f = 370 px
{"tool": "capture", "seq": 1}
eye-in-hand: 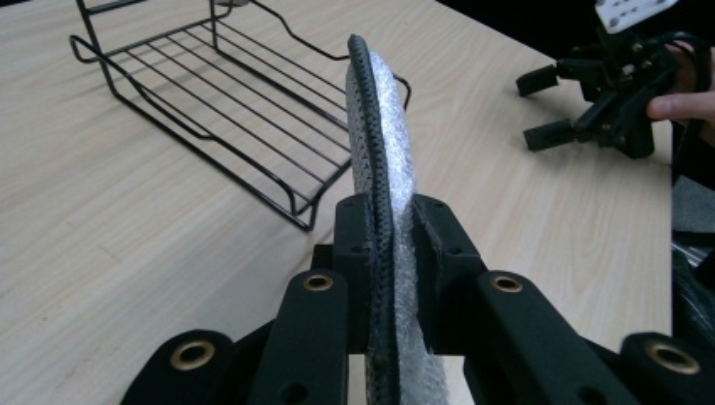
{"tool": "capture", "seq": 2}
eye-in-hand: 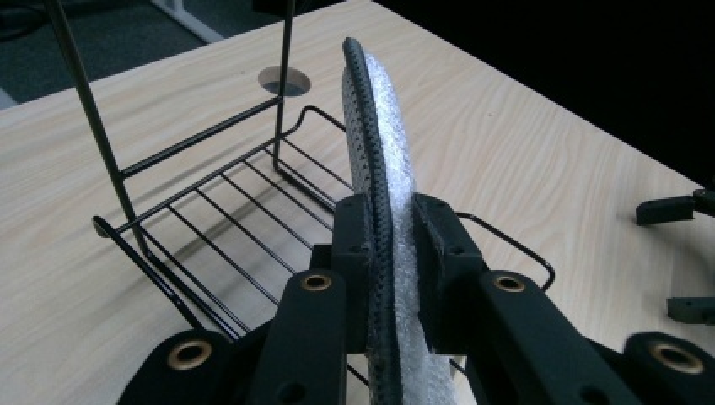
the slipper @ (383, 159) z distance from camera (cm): 11.3
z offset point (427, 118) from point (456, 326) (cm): 28.8
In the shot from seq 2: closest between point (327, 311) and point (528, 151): point (327, 311)
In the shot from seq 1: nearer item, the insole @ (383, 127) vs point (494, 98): insole @ (383, 127)
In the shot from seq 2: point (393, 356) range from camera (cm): 8.2
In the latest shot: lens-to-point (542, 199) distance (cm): 33.1
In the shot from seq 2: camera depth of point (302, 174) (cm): 27.8
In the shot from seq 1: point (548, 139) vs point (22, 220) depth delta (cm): 12.8
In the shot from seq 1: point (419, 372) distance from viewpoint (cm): 8.4
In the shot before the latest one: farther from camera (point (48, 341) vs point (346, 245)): point (48, 341)
